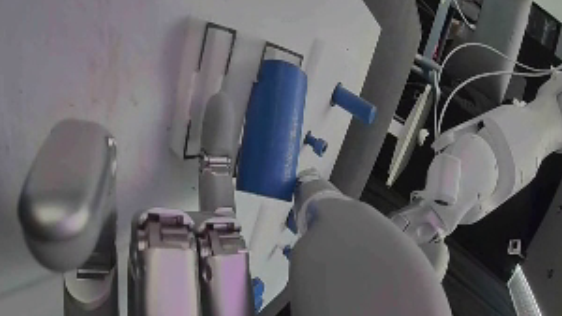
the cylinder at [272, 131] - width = 2.9 cm
